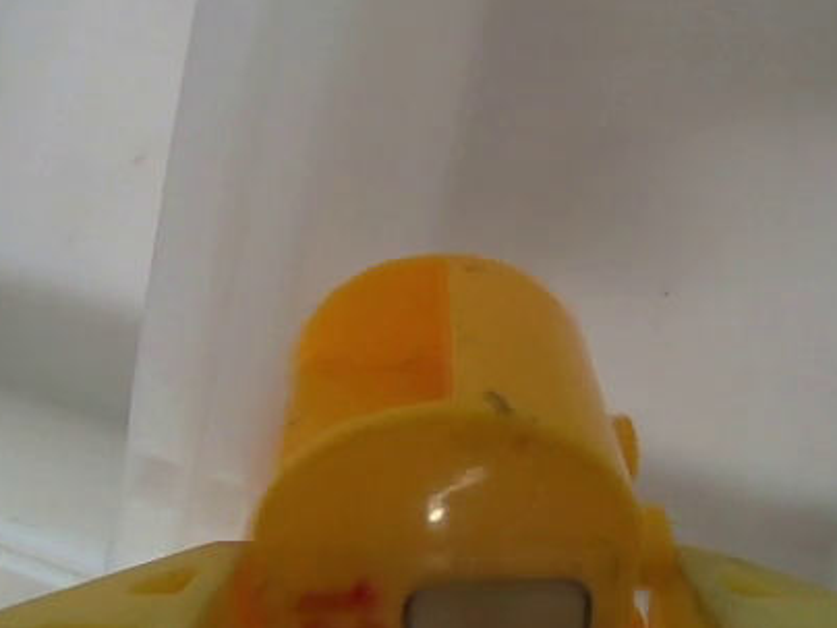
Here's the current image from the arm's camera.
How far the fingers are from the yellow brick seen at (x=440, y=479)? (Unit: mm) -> The gap between the jaw tips and the yellow brick seen at (x=440, y=479) is about 28 mm.
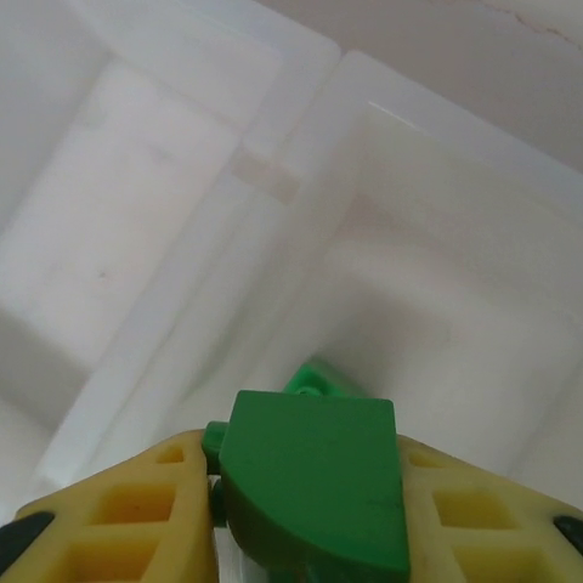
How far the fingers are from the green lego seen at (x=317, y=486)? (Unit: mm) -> The gap between the jaw tips and the green lego seen at (x=317, y=486) is about 25 mm.
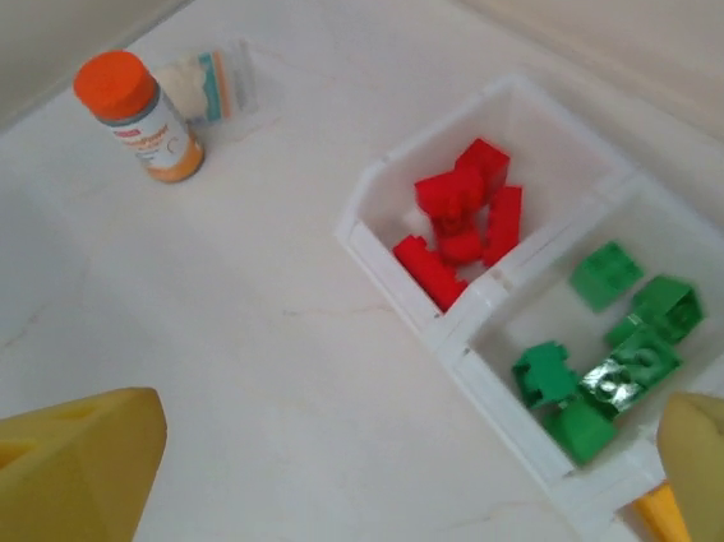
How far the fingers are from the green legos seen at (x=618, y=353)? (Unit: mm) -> The gap between the jaw tips and the green legos seen at (x=618, y=353) is about 276 mm.
